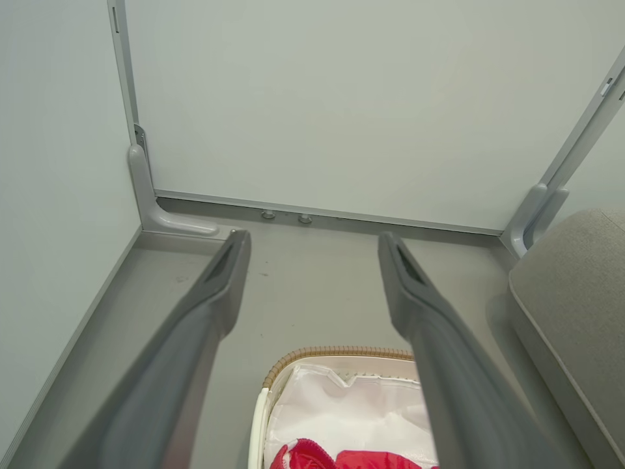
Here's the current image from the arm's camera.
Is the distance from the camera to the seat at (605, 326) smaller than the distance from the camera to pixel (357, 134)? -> yes
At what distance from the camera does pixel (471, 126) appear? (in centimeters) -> 70.3 cm
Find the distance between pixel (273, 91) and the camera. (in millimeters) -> 630 mm
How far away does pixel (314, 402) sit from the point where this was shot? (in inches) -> 18.0 in
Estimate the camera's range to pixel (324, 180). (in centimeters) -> 77.2 cm
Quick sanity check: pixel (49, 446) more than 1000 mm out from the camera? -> no
